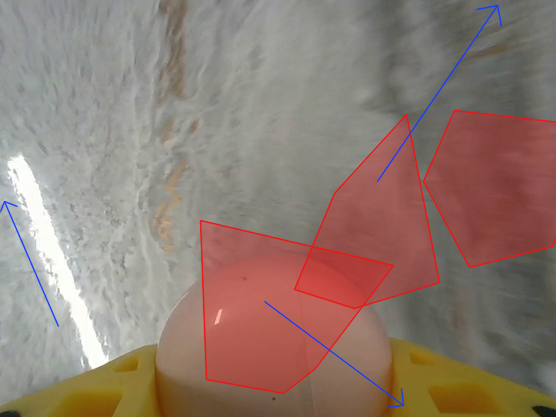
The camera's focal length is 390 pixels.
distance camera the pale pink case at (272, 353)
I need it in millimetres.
69

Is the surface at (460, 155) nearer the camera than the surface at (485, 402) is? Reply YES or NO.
NO

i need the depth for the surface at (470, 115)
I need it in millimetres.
149

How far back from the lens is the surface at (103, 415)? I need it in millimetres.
70

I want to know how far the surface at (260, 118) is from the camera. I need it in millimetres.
142

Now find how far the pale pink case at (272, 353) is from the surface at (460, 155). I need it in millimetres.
116

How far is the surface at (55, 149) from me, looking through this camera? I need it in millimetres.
134

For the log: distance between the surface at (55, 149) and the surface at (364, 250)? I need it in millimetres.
116

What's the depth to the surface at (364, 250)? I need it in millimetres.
146

